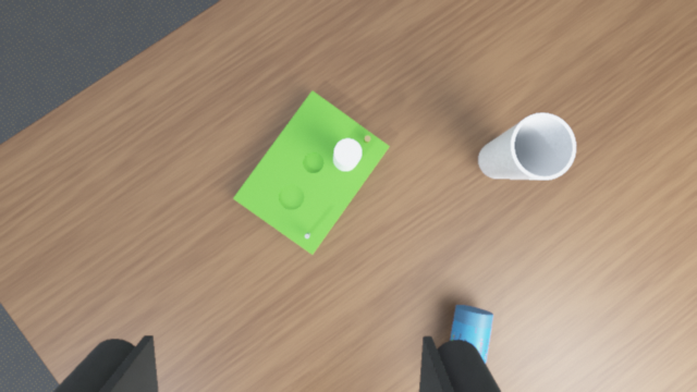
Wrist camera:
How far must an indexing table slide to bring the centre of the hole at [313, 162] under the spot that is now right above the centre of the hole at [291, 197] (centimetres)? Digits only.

5

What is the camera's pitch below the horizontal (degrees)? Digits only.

86

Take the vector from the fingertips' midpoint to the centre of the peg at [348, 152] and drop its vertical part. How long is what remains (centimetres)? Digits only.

11

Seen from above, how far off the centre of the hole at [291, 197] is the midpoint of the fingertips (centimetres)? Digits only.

6

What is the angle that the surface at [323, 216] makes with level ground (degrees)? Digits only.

0

